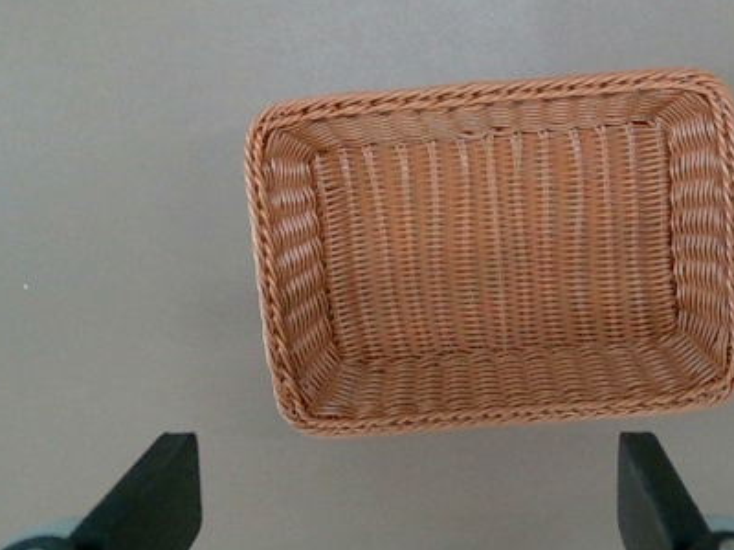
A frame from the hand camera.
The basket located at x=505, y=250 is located 39.8 cm from the end effector's fingertips.
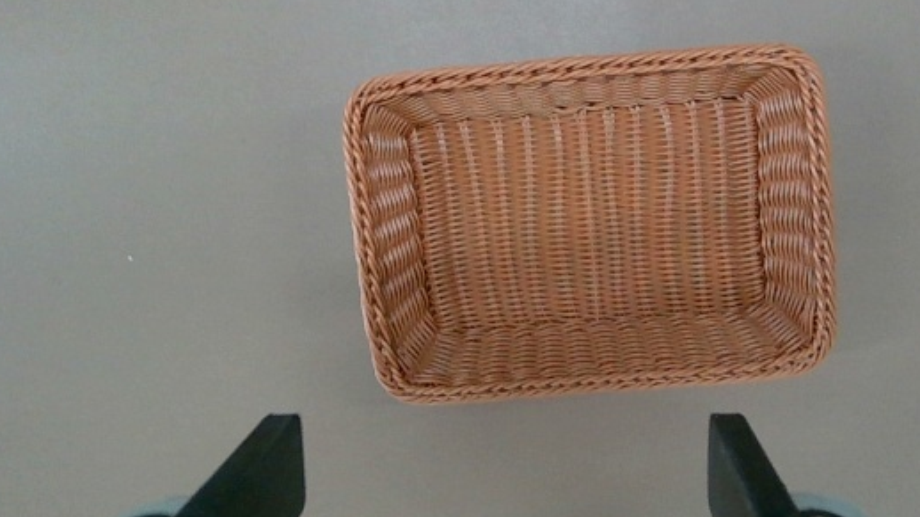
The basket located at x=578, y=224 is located 39.3 cm from the end effector's fingertips.
